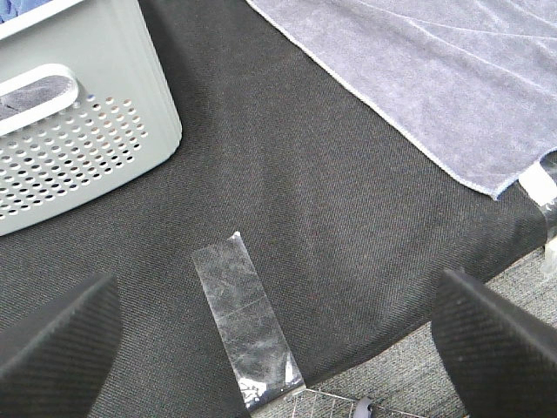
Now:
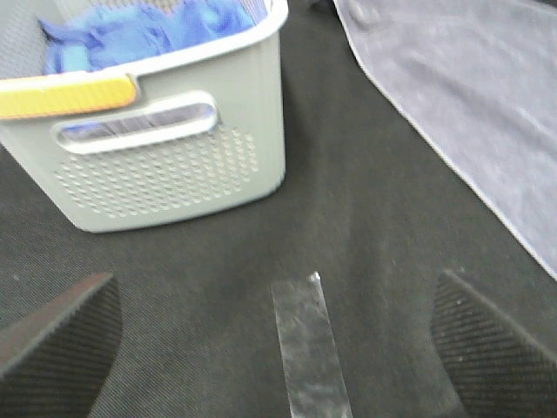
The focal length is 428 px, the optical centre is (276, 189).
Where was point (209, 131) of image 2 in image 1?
[74, 105]
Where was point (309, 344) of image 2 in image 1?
[241, 304]
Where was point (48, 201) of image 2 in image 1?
out of view
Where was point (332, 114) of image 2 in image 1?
[222, 55]
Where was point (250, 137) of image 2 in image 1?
[127, 101]
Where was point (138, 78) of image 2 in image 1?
out of view
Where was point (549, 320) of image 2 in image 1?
[460, 224]
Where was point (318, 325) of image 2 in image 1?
[247, 282]
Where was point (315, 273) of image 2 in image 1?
[235, 231]
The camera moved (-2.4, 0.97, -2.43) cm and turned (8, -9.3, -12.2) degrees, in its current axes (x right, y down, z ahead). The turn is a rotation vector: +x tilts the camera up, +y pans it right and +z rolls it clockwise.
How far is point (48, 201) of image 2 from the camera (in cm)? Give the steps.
Match in image 1: out of view, so can't triangulate
Depth ≈ 47.1 cm
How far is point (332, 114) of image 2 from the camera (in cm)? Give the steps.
Match in image 1: (222, 55)
Lens distortion: small
Without the rotation = (222, 55) rotated by (-8, 9.3, 12.2) degrees = (314, 117)
Parallax in x = 314 − 332 = -18 px
Pixels from centre = 314 − 276 = 38 px
Depth = (focal length × move right − pixels from centre × move ahead) ÷ parallax = (428 × (-2.4) − 38 × (-2.43)) ÷ (-18) = (-1027.2 − (-92.34)) ÷ (-18) = -934.86 ÷ (-18) = 51.9 cm
